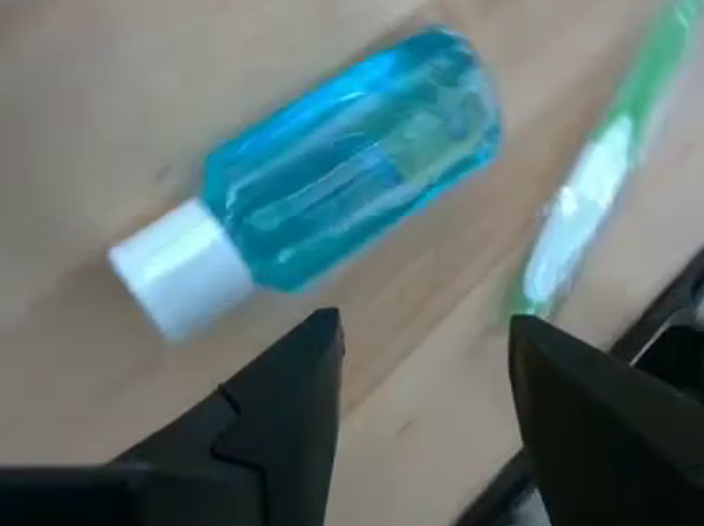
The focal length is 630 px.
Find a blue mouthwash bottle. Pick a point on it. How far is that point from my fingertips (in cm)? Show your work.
Where the fingertips would meet: pixel (427, 339), depth ~ 11.0 cm
Blue mouthwash bottle: pixel (328, 172), depth ~ 13.2 cm
Ahead = object depth - fingertip depth = 13.2 - 11.0 = 2.2 cm
Right of the fingertips ~ -1.9 cm
Down from the fingertips ~ -3.1 cm
Straight-line distance = sqrt(ahead**2 + right**2 + down**2) = sqrt(2.2**2 + (-1.9)**2 + (-3.1)**2) = 4.2 cm
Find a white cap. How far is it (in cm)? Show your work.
Location: (178, 263)
Edge pixels: (151, 223), (215, 318)
Span in the image = sqrt((215 - 151)**2 + (318 - 223)**2) = 115 px
Real span ~ 2.4 cm
Depth = focal length * real span / span in the image = 630 * 2.4 / 115 = 13.1 cm
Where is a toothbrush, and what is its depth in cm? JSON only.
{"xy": [581, 205], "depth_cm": 18.3}
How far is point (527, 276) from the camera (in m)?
0.183
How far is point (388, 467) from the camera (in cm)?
17.9
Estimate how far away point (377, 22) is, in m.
0.148
